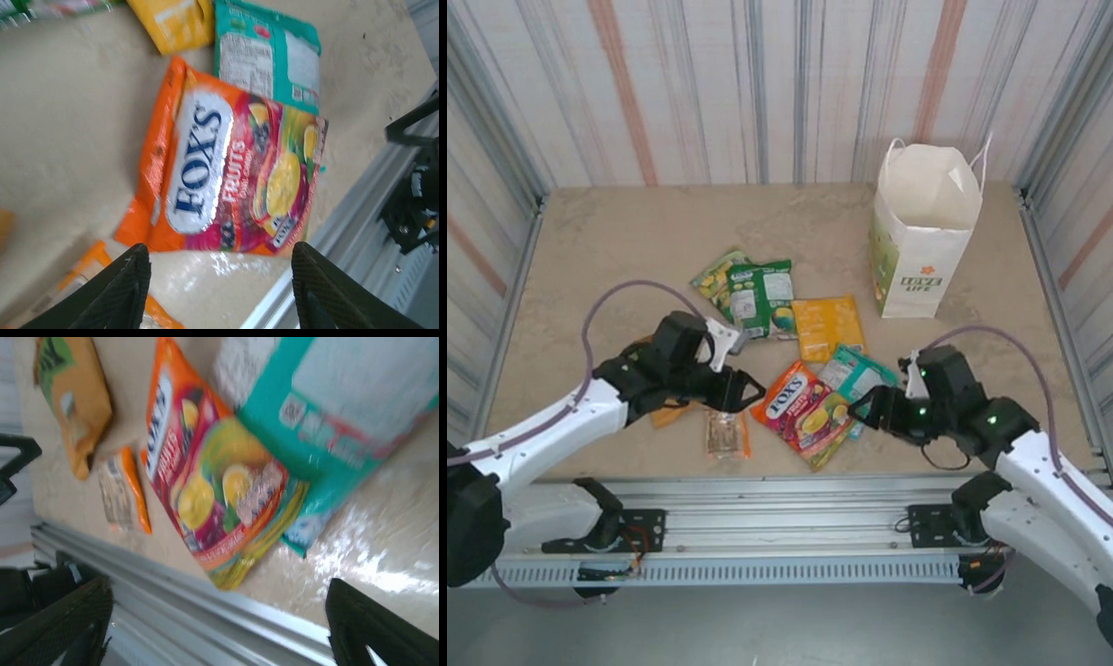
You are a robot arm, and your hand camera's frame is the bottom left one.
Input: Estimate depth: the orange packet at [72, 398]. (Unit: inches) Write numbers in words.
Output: thirteen inches
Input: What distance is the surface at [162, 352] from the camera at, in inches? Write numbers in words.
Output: eight inches
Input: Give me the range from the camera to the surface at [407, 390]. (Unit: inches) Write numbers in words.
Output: four inches
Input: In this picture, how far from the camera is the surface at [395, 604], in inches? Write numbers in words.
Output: six inches
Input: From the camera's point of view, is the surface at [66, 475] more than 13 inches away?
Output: yes
